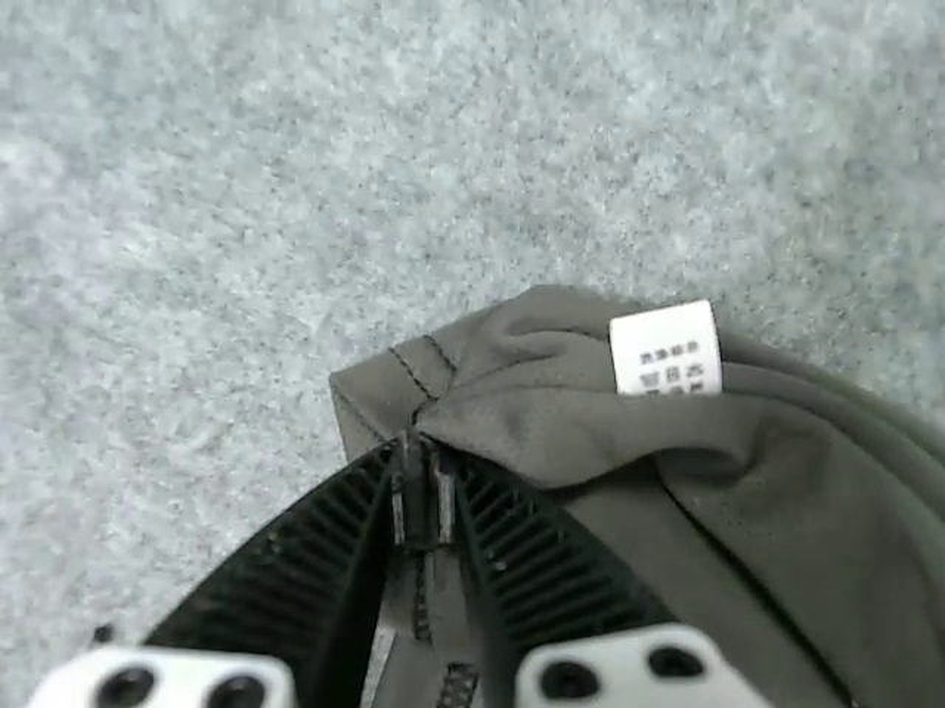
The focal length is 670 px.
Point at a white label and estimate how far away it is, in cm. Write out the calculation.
Pixel: (668, 350)
Endpoints: (613, 358), (718, 345)
Size in the image = √((718 − 613)² + (358 − 345)²) = 106 px
Physical size ≈ 1.8 cm
Depth = focal length × physical size / size in the image = 670 × 1.8 / 106 = 11.4 cm
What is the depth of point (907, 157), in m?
0.125
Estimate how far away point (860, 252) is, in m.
0.126
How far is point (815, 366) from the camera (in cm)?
12.4
